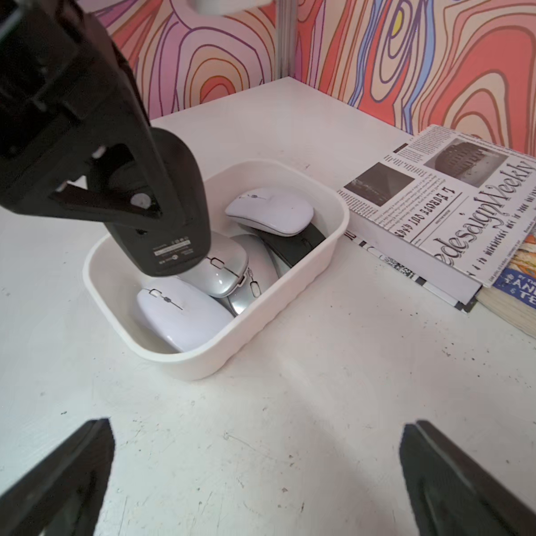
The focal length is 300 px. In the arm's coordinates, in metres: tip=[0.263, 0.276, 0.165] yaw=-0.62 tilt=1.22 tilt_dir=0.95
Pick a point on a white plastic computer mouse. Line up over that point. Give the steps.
White plastic computer mouse: pixel (275, 211)
Where the gripper would land: (261, 509)
Error right in the image ≈ 0.012 m
Error up in the image ≈ 0.250 m
Image right, in the arm's axes = (cos(yaw), sin(yaw)) = (cos(-0.62), sin(-0.62)) = (0.814, -0.581)
Image up, in the arm's axes = (-sin(yaw), cos(yaw)) = (0.581, 0.814)
Move = error right * image right + error up * image up = 0.012 * (0.814, -0.581) + 0.250 * (0.581, 0.814) = (0.155, 0.197) m
New position = tip + move = (0.263, 0.276) + (0.155, 0.197) = (0.418, 0.473) m
Length of the move = sqrt(0.155^2 + 0.197^2) = 0.251 m
Lined up already (within 0.02 m)? 0.251 >= 0.02, so no
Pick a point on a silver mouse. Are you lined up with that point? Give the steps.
Silver mouse: pixel (260, 274)
Where the gripper would land: (261, 509)
Error right in the image ≈ -0.003 m
Error up in the image ≈ 0.178 m
Image right, in the arm's axes = (cos(yaw), sin(yaw)) = (cos(-0.62), sin(-0.62)) = (0.814, -0.581)
Image up, in the arm's axes = (-sin(yaw), cos(yaw)) = (0.581, 0.814)
Move = error right * image right + error up * image up = -0.003 * (0.814, -0.581) + 0.178 * (0.581, 0.814) = (0.101, 0.147) m
New position = tip + move = (0.263, 0.276) + (0.101, 0.147) = (0.364, 0.423) m
Length of the move = sqrt(0.101^2 + 0.147^2) = 0.178 m
Lined up (within 0.02 m)? 0.178 >= 0.02, so no
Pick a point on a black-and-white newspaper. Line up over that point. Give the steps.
Black-and-white newspaper: pixel (454, 192)
Where the gripper would land: (261, 509)
Error right in the image ≈ 0.229 m
Error up in the image ≈ 0.281 m
Image right, in the arm's axes = (cos(yaw), sin(yaw)) = (cos(-0.62), sin(-0.62)) = (0.814, -0.581)
Image up, in the arm's axes = (-sin(yaw), cos(yaw)) = (0.581, 0.814)
Move = error right * image right + error up * image up = 0.229 * (0.814, -0.581) + 0.281 * (0.581, 0.814) = (0.350, 0.096) m
New position = tip + move = (0.263, 0.276) + (0.350, 0.096) = (0.613, 0.372) m
Length of the move = sqrt(0.350^2 + 0.096^2) = 0.363 m
Lined up already (within 0.02 m)? 0.363 >= 0.02, so no
